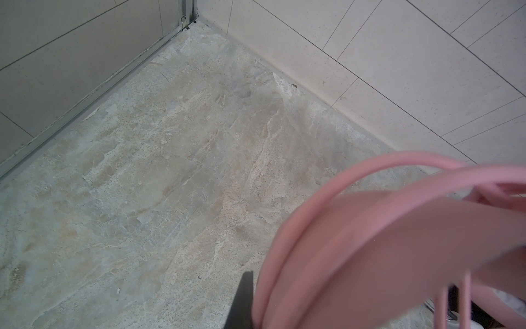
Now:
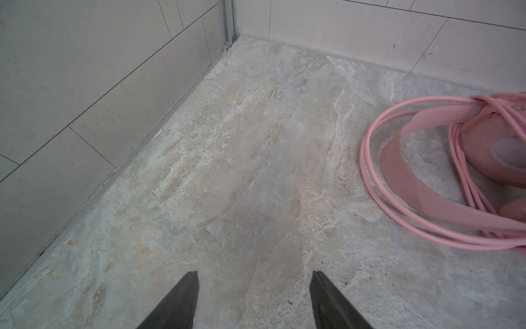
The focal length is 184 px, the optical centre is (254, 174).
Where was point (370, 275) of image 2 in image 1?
[259, 260]
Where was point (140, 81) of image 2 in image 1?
[71, 46]
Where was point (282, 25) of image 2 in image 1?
[241, 26]
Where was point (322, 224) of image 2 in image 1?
[235, 222]
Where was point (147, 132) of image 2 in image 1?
[76, 102]
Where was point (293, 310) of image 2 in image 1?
[201, 283]
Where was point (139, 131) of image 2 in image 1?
[66, 100]
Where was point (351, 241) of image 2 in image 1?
[253, 236]
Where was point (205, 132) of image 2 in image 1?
[145, 123]
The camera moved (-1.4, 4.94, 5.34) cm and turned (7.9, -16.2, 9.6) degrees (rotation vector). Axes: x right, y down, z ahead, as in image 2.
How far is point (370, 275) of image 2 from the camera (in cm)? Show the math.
In image 1: (259, 260)
Lens distortion: small, but non-square pixels can throw off triangulation
Estimated depth ~ 18.4 cm
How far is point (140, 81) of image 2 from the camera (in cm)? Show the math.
In image 1: (71, 46)
Lens distortion: small, but non-square pixels can throw off triangulation
Estimated depth ~ 29.5 cm
